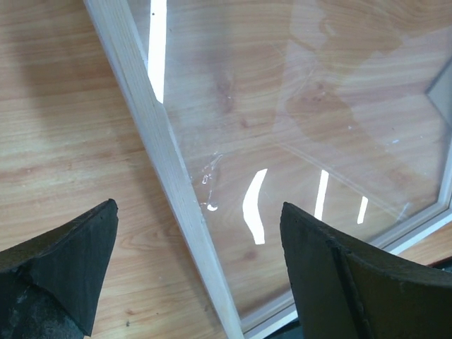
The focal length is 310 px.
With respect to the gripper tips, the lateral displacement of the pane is 8.0 cm to the right.
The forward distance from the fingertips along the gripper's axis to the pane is 14.3 cm.
